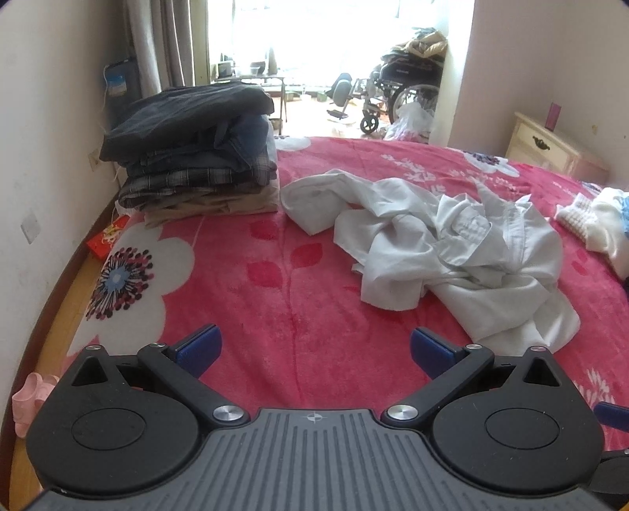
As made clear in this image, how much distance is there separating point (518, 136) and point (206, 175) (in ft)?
5.955

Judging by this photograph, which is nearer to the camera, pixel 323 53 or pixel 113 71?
pixel 113 71

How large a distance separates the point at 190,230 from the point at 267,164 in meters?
0.146

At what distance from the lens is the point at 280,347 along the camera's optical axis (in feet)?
0.920

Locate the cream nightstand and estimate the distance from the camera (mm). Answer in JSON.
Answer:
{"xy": [550, 145], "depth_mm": 1114}

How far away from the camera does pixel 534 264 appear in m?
0.353

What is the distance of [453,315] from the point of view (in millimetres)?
310

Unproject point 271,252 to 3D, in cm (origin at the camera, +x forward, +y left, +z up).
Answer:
(38.0, 6.0, 1.1)

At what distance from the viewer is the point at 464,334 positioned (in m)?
0.298

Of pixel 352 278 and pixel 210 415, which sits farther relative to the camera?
pixel 352 278

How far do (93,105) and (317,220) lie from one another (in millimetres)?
1286

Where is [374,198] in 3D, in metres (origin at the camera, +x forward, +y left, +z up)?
(0.455, -0.089, 0.099)

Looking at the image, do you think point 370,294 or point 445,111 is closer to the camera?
point 370,294

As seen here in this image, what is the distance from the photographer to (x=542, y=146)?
1.179m

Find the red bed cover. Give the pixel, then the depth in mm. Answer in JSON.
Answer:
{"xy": [275, 275], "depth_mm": 351}

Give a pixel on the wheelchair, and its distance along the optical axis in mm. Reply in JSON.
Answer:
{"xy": [397, 90], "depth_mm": 1855}

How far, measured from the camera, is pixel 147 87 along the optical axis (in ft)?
3.293

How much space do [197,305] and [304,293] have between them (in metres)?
0.122

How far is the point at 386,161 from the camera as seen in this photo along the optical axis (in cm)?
60.8

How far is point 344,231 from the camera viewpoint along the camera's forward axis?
1.284ft
